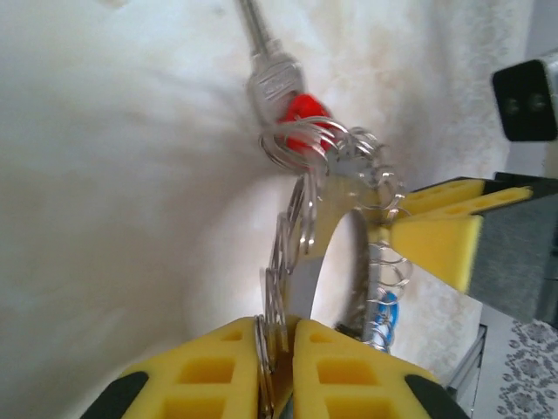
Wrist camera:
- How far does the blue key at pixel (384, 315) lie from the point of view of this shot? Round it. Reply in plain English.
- It's roughly 20cm from the lens.
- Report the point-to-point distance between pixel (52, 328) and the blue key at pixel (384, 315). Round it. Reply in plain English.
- 18cm or so.
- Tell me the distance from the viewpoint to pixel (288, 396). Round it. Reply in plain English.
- It's about 8cm away.
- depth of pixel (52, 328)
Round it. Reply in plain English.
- Roughly 8cm.
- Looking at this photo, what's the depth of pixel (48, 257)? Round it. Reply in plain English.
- 7cm, roughly.
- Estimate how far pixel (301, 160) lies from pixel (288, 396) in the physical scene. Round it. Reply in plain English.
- 7cm
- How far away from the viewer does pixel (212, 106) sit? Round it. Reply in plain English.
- Roughly 10cm.
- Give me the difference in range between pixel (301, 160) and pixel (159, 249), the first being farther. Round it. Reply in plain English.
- About 2cm further away.
